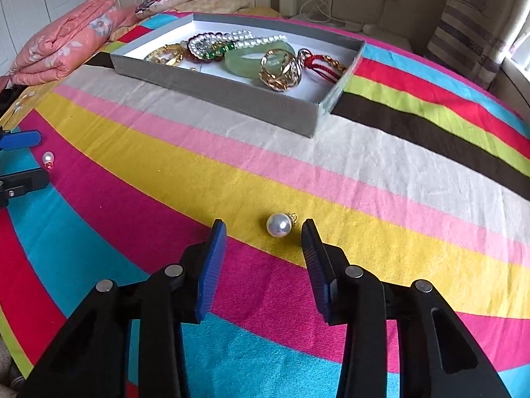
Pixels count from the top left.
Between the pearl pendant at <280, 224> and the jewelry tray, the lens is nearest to the pearl pendant.
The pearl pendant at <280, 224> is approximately 1.5 cm in width.
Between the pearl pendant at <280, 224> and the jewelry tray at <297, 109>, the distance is 8.1 cm.
